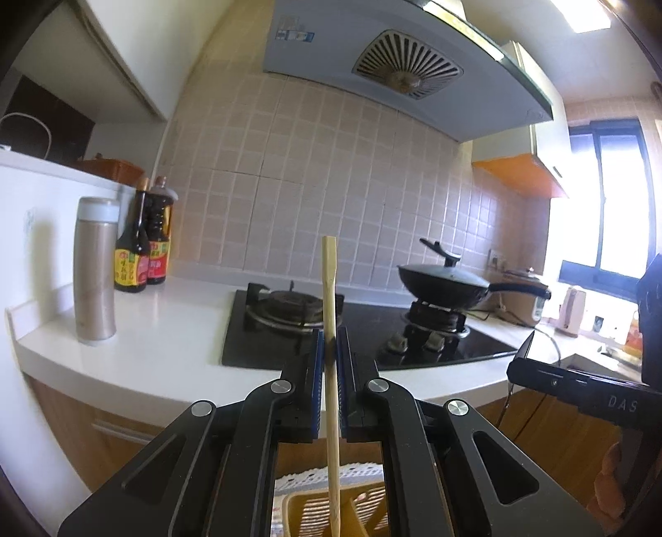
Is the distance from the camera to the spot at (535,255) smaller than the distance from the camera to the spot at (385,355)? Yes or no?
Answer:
No
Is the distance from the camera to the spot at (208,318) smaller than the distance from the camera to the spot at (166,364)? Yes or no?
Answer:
No
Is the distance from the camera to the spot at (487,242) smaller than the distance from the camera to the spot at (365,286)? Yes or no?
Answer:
No
